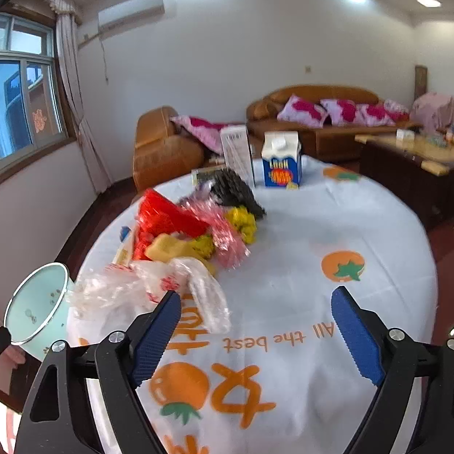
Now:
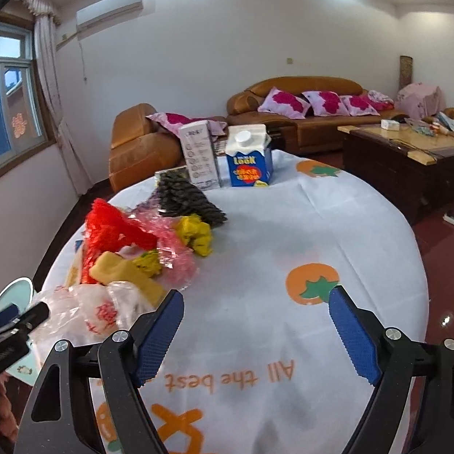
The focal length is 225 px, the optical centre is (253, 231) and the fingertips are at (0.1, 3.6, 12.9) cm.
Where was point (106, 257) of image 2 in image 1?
[164, 238]
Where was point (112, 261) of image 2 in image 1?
[170, 242]
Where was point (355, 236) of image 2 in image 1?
[377, 231]
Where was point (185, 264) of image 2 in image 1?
[236, 247]
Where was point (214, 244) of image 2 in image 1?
[257, 233]
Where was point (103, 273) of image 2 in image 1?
[163, 252]
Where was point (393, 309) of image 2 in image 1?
[409, 285]
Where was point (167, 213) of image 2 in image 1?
[221, 203]
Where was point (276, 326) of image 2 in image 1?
[316, 297]
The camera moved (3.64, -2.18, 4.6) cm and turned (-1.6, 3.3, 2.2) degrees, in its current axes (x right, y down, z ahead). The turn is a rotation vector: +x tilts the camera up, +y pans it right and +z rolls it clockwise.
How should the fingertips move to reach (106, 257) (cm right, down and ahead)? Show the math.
Same point in image 1: (164, 238)
Lens distortion: too large to triangulate
Depth by eye ≈ 20.1 cm
Right of the camera ≈ -15.6 cm
Down from the camera ≈ 2.8 cm
From the fingertips = (right, down, depth) - fingertips = (-15.6, 2.8, 20.1) - (0.1, 3.6, 12.9) = (-15.7, -0.8, 7.2) cm
If I closed now, would that point be between the fingertips? no
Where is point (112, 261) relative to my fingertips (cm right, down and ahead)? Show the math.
Same point in image 1: (170, 242)
Lens distortion: too large to triangulate
Depth by eye ≈ 20.2 cm
Right of the camera ≈ -14.8 cm
Down from the camera ≈ 3.2 cm
From the fingertips = (right, down, depth) - fingertips = (-14.8, 3.2, 20.2) - (0.1, 3.6, 12.9) = (-14.9, -0.4, 7.3) cm
If I closed now, would that point be between the fingertips? no
